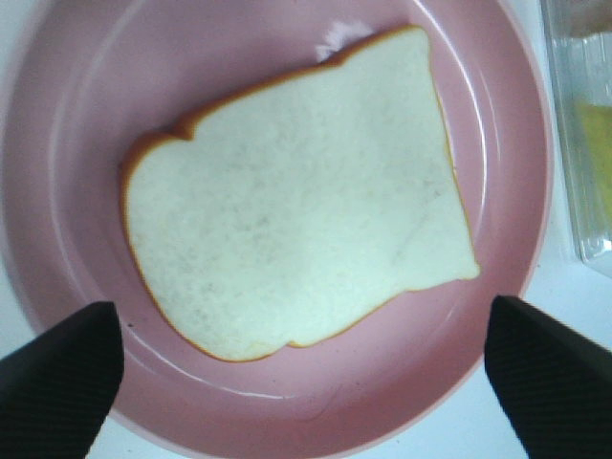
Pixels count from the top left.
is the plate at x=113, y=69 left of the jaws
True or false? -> True
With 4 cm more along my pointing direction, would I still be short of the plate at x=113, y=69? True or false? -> True
